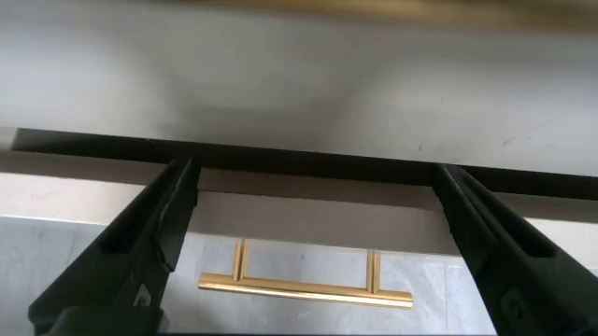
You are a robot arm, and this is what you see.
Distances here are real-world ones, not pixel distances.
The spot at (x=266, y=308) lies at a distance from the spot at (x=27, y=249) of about 56.7 centimetres.
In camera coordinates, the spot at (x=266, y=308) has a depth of 64.0 centimetres.
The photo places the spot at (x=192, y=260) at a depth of 68.3 centimetres.
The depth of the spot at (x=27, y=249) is 69.5 centimetres.
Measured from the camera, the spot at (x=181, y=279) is 67.4 centimetres away.
